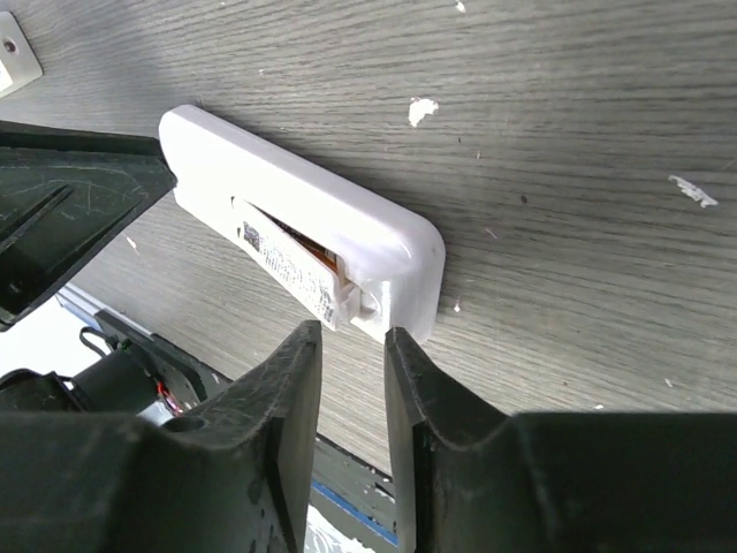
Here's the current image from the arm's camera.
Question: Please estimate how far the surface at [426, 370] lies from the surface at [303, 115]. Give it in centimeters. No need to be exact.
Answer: 10 centimeters

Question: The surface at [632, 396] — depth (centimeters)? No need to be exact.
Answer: 13 centimeters

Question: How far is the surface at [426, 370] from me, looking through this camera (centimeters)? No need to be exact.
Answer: 10 centimeters

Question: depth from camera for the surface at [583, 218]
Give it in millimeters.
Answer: 116 millimeters

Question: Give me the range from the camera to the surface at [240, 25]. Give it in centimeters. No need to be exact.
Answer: 16 centimeters

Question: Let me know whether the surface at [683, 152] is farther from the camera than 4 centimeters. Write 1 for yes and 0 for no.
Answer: 1

